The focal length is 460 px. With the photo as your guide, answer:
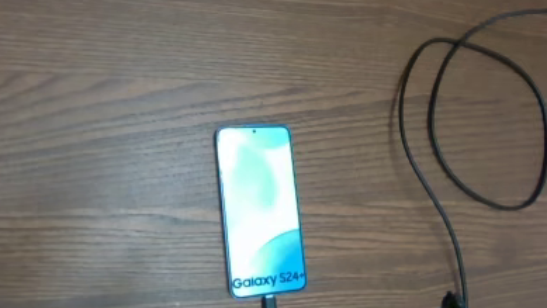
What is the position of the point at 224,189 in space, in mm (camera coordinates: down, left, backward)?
(32, 46, -418)

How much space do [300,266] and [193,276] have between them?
0.101m

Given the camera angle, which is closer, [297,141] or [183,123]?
[183,123]

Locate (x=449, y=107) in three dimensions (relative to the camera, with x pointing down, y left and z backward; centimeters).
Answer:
(-5.3, -19.9, -55.1)

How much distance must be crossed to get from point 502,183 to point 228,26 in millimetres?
365

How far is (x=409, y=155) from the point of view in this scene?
50.2cm

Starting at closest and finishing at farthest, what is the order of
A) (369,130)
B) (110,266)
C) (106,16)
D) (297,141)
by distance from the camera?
(110,266) < (106,16) < (297,141) < (369,130)

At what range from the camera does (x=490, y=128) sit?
570mm

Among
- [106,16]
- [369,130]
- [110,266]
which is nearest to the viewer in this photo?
[110,266]

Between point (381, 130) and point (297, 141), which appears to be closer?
point (297, 141)

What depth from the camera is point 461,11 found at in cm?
58.6

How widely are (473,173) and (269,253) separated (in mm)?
270

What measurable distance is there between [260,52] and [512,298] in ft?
1.280

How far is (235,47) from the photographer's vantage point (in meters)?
0.458

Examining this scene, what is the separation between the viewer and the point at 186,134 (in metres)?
0.421

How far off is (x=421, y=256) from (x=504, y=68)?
0.874 feet

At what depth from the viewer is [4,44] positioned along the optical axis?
1.218ft

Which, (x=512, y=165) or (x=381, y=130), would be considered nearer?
(x=381, y=130)

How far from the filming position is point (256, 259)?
0.418 meters

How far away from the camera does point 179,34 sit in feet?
1.434

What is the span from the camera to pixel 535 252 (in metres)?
0.562

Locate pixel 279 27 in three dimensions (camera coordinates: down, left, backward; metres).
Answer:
(-0.131, -0.004, -0.482)

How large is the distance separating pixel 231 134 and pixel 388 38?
0.227 meters
